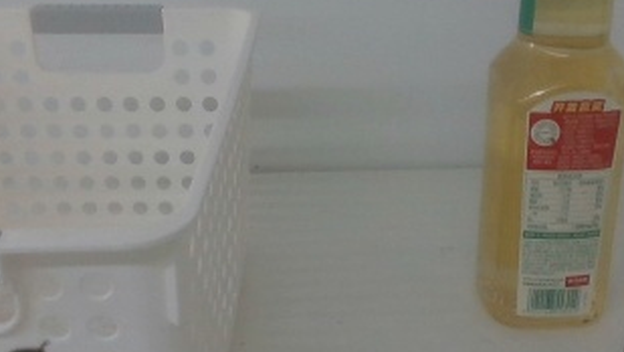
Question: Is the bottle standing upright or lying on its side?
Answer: The bottle is standing upright.

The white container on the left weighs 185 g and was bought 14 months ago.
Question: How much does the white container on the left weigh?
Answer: It weighs 185 g.

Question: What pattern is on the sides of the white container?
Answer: Rows of round holes

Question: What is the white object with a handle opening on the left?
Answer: It is a plastic basket.

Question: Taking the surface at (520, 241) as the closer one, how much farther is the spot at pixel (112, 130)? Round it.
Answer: 8cm, approximately.

